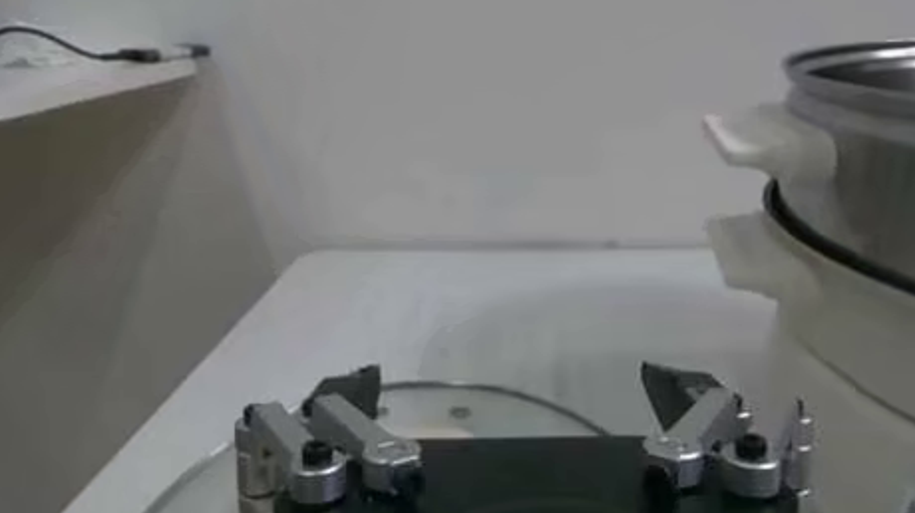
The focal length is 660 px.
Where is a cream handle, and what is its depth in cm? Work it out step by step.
Location: (762, 140)
Edges: (711, 143), (832, 143)
Span in the image = 832 - 711 = 121 px
Actual span ~ 5.1 cm
Depth = focal length * actual span / span in the image = 660 * 5.1 / 121 = 27.8 cm
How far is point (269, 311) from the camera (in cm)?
58.1
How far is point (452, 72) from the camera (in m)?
0.65
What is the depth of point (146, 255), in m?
0.76
